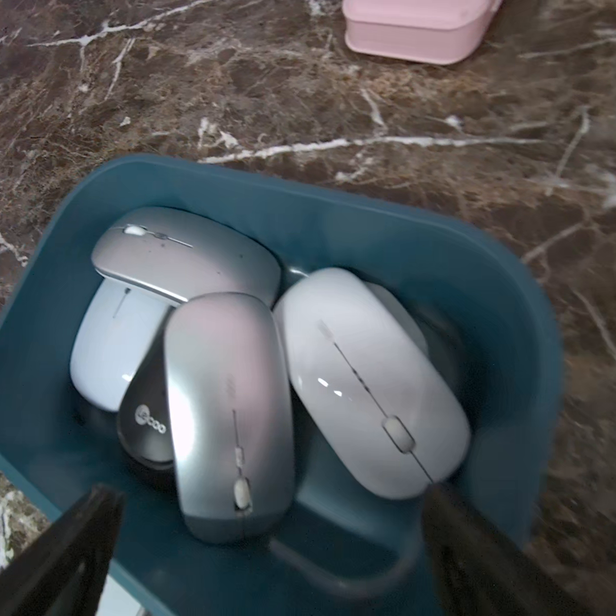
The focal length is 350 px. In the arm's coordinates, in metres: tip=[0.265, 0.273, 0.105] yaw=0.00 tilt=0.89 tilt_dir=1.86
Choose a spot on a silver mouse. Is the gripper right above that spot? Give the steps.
Silver mouse: at (225, 360)
Where the gripper would land: (325, 483)
Gap right in the picture ≈ -0.034 m
Gap up in the picture ≈ 0.050 m
Picture right, in the arm's axes = (cos(yaw), sin(yaw)) = (cos(0.00), sin(0.00)) = (1.000, 0.000)
Picture up, in the arm's axes = (-sin(yaw), cos(yaw)) = (0.000, 1.000)
Move = gap right * picture right + gap up * picture up = -0.034 * (1.000, 0.000) + 0.050 * (0.000, 1.000) = (-0.034, 0.050) m
Goal = tip + move = (0.265, 0.273) + (-0.034, 0.050) = (0.231, 0.323) m
Distance to move = sqrt((-0.034)^2 + 0.050^2) = 0.060 m
Lined up (within 0.02 m)? 0.060 >= 0.02, so no
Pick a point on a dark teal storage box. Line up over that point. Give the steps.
Dark teal storage box: at (427, 255)
Where the gripper would land: (325, 483)
Gap right in the picture ≈ 0.057 m
Gap up in the picture ≈ 0.087 m
Picture right, in the arm's axes = (cos(yaw), sin(yaw)) = (cos(0.00), sin(0.00)) = (1.000, 0.000)
Picture up, in the arm's axes = (-sin(yaw), cos(yaw)) = (0.000, 1.000)
Move = gap right * picture right + gap up * picture up = 0.057 * (1.000, 0.000) + 0.087 * (0.000, 1.000) = (0.057, 0.087) m
Goal = tip + move = (0.265, 0.273) + (0.057, 0.087) = (0.322, 0.360) m
Distance to move = sqrt(0.057^2 + 0.087^2) = 0.104 m
Lined up before the move (within 0.02 m)? 0.104 >= 0.02, so no
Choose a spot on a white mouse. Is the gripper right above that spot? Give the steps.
White mouse: at (379, 401)
Where the gripper would land: (325, 483)
Gap right in the picture ≈ 0.031 m
Gap up in the picture ≈ 0.033 m
Picture right, in the arm's axes = (cos(yaw), sin(yaw)) = (cos(0.00), sin(0.00)) = (1.000, 0.000)
Picture up, in the arm's axes = (-sin(yaw), cos(yaw)) = (0.000, 1.000)
Move = gap right * picture right + gap up * picture up = 0.031 * (1.000, 0.000) + 0.033 * (0.000, 1.000) = (0.031, 0.033) m
Goal = tip + move = (0.265, 0.273) + (0.031, 0.033) = (0.296, 0.306) m
Distance to move = sqrt(0.031^2 + 0.033^2) = 0.045 m
Lined up (within 0.02 m)? 0.045 >= 0.02, so no
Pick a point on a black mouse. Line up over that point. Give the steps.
Black mouse: at (143, 411)
Where the gripper would land: (325, 483)
Gap right in the picture ≈ -0.090 m
Gap up in the picture ≈ 0.032 m
Picture right, in the arm's axes = (cos(yaw), sin(yaw)) = (cos(0.00), sin(0.00)) = (1.000, 0.000)
Picture up, in the arm's axes = (-sin(yaw), cos(yaw)) = (0.000, 1.000)
Move = gap right * picture right + gap up * picture up = -0.090 * (1.000, 0.000) + 0.032 * (0.000, 1.000) = (-0.090, 0.032) m
Goal = tip + move = (0.265, 0.273) + (-0.090, 0.032) = (0.175, 0.305) m
Distance to move = sqrt((-0.090)^2 + 0.032^2) = 0.096 m
Lined up before the move (within 0.02 m)? 0.096 >= 0.02, so no
